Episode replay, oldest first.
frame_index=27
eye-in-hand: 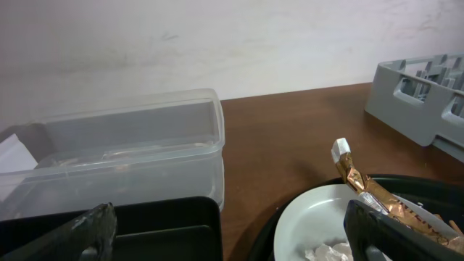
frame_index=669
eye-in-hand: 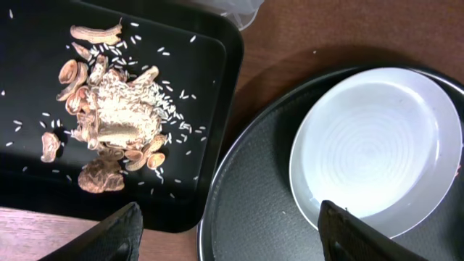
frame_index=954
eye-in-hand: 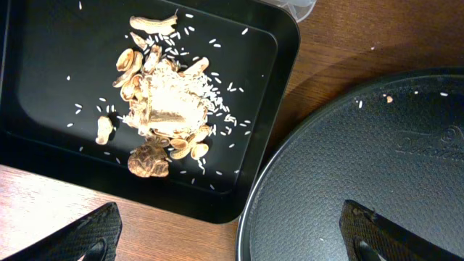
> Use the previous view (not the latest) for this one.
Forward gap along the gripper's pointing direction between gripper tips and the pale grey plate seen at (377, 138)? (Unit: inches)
6.2 inches.
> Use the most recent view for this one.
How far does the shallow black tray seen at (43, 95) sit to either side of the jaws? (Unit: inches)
7.3 inches to the left.
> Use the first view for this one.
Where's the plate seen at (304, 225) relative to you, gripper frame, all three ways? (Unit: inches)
3.3 inches to the right, 5.7 inches down and 4.9 inches forward.
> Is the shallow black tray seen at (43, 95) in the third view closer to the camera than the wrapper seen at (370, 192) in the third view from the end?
Yes.
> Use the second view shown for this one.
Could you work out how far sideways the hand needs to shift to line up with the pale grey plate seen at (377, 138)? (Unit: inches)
6.3 inches to the right.
